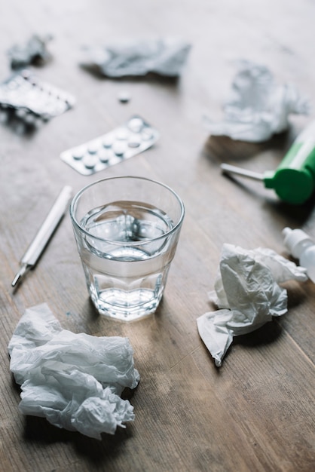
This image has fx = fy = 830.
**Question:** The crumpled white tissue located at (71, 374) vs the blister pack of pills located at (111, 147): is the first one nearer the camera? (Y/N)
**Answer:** Y

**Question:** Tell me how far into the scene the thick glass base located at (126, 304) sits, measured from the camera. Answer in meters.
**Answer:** approximately 0.613 meters

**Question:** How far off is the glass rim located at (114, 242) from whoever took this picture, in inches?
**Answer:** approximately 22.0 inches

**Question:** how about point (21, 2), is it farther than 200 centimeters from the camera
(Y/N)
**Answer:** N

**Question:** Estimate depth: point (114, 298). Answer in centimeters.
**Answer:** approximately 61.3 centimeters

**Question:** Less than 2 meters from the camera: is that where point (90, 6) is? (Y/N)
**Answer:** Y

